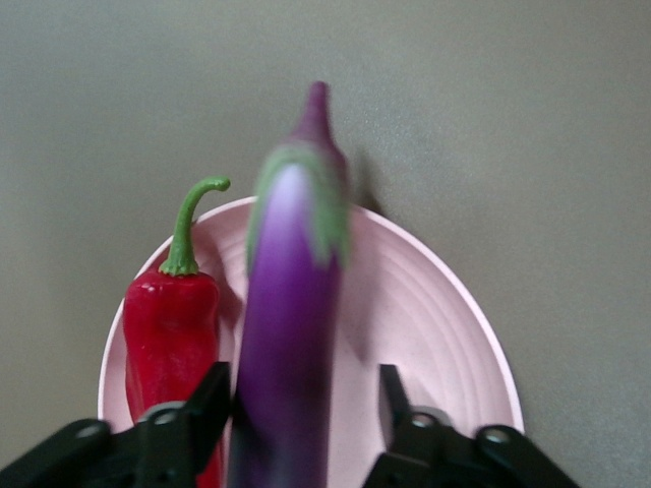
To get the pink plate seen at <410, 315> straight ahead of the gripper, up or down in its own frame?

up

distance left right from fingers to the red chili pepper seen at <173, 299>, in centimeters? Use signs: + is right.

-6.0

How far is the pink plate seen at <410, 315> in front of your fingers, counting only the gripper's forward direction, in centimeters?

1.2

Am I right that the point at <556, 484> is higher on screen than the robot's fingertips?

nope

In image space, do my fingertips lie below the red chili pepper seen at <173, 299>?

yep

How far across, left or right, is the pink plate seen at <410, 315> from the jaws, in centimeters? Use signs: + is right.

4.6

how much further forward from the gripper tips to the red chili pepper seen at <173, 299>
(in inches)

0.6

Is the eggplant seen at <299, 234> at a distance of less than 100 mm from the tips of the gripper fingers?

yep

